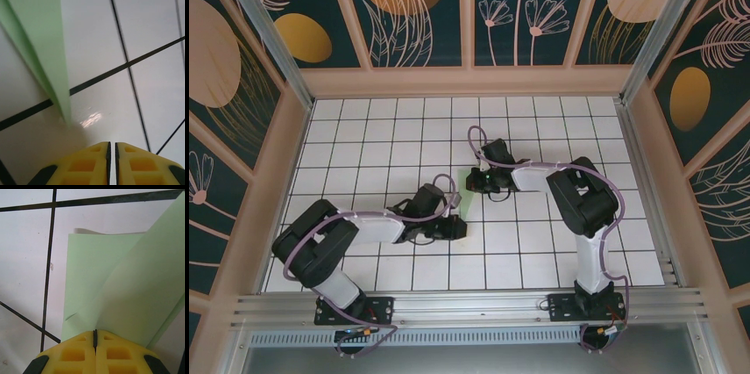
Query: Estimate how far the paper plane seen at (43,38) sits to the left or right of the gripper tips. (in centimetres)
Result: Left: 3.7 cm.
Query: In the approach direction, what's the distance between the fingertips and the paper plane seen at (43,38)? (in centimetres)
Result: ~1.5 cm.
